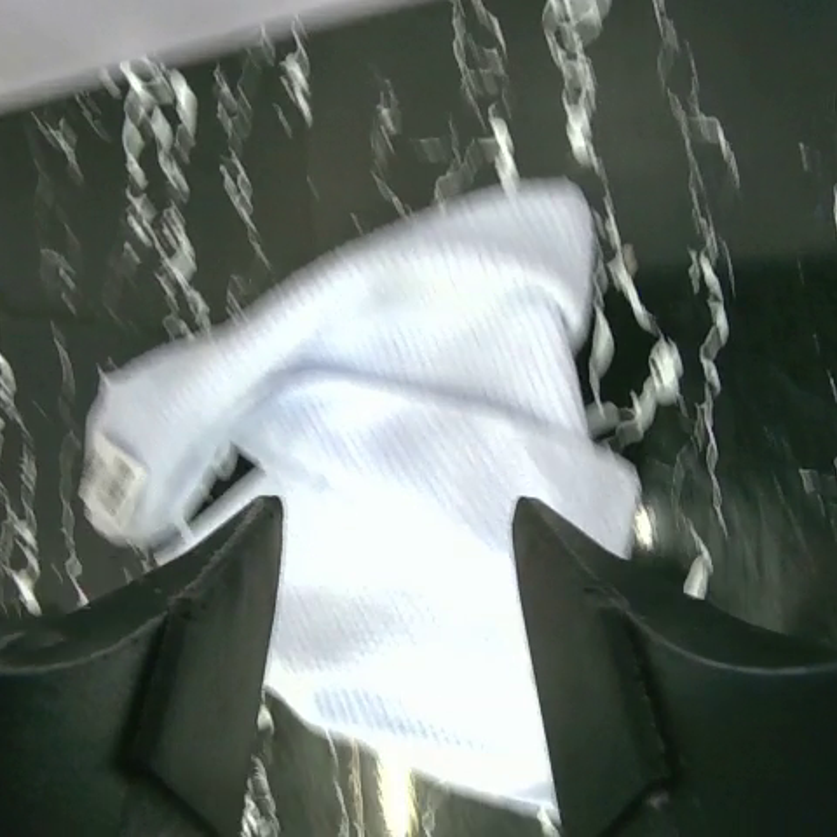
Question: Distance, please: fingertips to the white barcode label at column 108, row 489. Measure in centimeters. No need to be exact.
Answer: Measured at the fingertips, my distance to the white barcode label at column 108, row 489 is 21 centimeters.

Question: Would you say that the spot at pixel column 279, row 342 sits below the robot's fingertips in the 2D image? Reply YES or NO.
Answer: NO.

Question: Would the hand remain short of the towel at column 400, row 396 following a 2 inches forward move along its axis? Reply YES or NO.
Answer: YES

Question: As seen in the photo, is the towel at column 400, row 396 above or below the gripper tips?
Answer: The towel at column 400, row 396 appears above the gripper tips in the photo.

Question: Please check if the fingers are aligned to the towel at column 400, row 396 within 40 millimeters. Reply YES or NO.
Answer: NO

